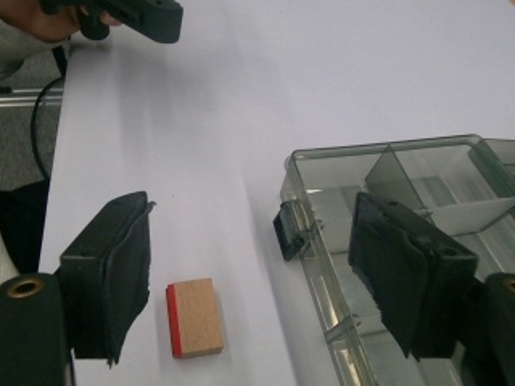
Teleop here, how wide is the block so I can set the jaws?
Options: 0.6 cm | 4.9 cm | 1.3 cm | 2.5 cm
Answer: 2.5 cm
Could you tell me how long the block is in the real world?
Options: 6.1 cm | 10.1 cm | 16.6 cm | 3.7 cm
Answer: 3.7 cm
